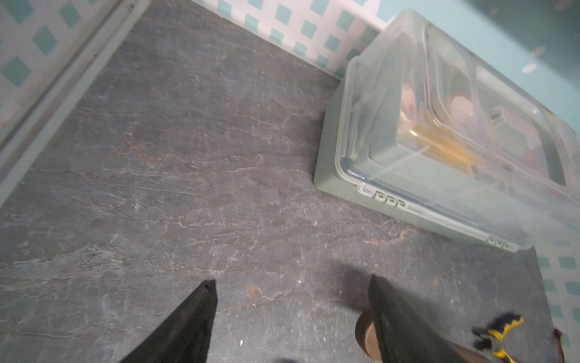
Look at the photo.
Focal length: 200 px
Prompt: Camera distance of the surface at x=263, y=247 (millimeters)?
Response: 316 mm

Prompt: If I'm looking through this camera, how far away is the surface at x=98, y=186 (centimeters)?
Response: 26.3 cm

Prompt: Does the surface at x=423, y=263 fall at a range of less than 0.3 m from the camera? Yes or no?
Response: No

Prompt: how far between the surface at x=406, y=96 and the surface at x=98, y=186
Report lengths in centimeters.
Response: 39.0 cm

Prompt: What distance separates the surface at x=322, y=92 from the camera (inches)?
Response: 18.0 in

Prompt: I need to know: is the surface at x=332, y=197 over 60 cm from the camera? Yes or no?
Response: No

